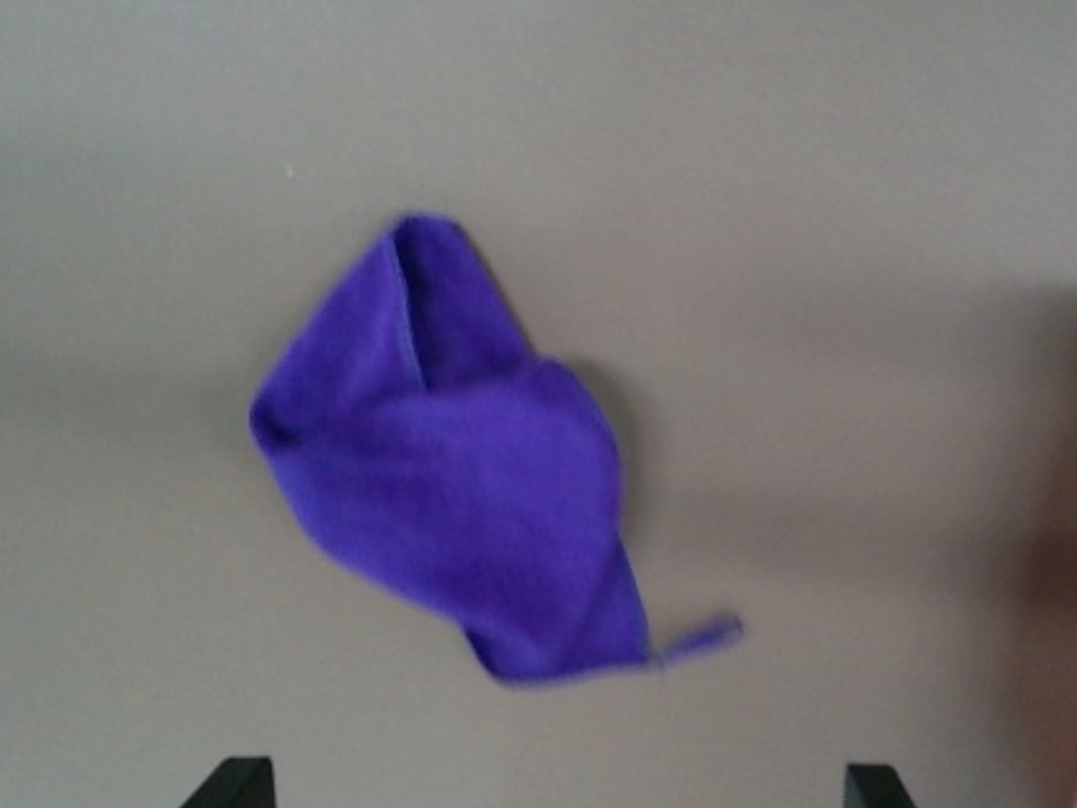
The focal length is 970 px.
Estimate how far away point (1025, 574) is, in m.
0.429
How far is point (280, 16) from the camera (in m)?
0.364
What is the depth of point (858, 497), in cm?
42.0
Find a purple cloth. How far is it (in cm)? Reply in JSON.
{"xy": [442, 455], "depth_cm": 38.0}
